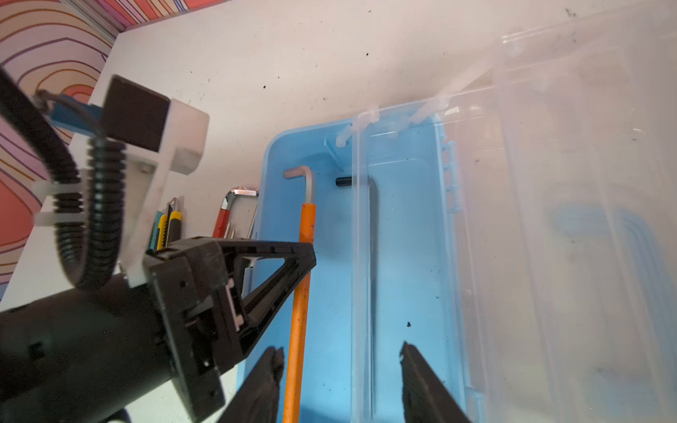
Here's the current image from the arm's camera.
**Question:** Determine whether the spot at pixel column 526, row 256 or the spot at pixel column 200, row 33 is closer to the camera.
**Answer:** spot at pixel column 526, row 256

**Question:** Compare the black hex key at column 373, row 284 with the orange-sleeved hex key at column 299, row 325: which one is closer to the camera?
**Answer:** orange-sleeved hex key

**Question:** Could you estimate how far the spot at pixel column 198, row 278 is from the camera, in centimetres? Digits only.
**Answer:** 11.6

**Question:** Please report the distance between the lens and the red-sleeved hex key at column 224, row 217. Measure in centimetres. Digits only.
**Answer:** 33.2

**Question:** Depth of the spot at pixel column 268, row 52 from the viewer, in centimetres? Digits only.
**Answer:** 40.4

